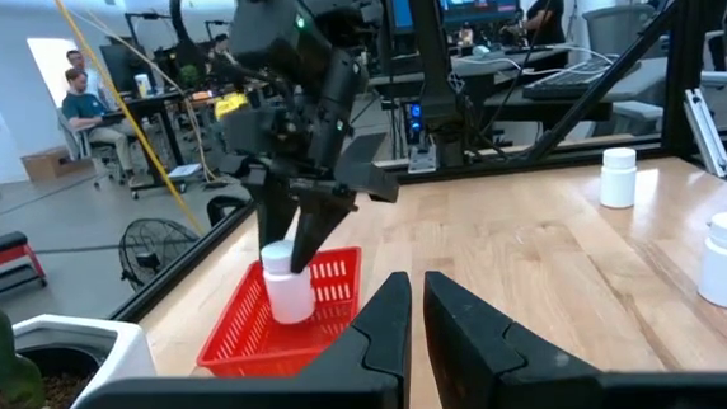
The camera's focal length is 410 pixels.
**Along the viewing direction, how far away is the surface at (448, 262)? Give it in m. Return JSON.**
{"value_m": 0.46}

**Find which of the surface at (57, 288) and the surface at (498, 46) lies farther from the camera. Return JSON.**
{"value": "surface at (57, 288)"}

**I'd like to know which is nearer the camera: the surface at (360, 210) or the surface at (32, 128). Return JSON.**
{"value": "surface at (360, 210)"}

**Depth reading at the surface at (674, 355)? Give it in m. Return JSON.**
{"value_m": 0.28}

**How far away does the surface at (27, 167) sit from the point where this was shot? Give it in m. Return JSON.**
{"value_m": 4.71}

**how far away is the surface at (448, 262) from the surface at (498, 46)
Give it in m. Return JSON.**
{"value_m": 1.26}

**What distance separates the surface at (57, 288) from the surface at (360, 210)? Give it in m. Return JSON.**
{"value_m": 2.79}

